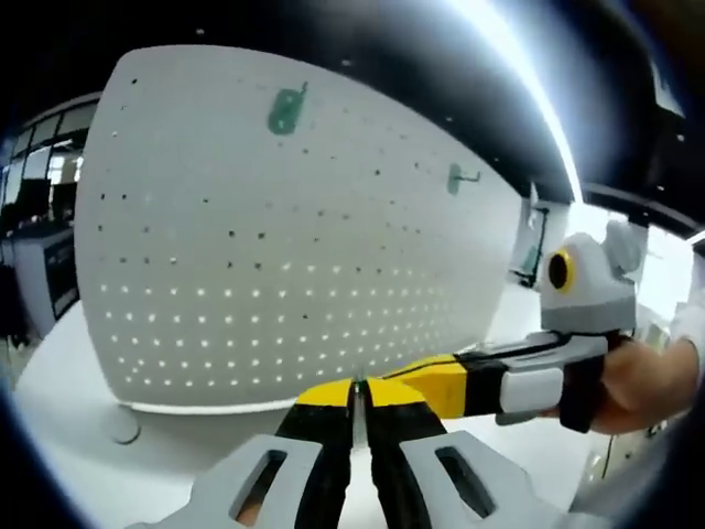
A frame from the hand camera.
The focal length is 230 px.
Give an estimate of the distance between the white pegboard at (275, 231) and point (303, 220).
2.7 centimetres

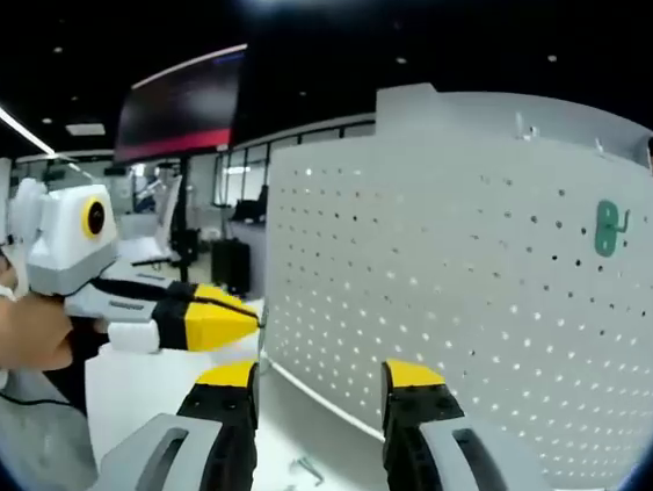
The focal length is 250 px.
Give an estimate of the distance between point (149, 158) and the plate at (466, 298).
89.1 centimetres

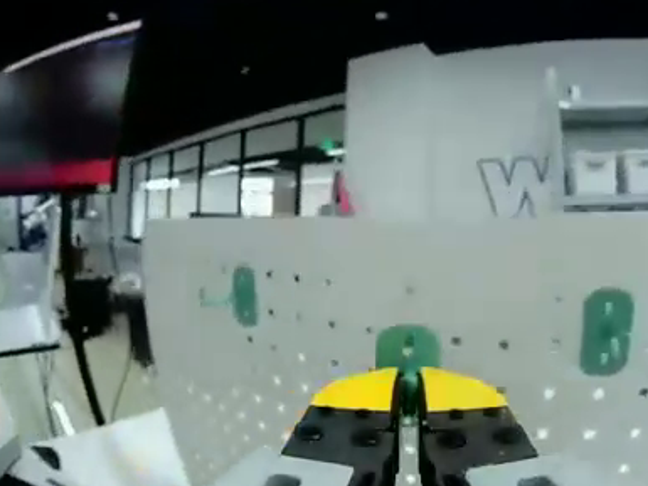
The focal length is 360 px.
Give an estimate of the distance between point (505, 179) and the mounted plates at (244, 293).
250.4 centimetres

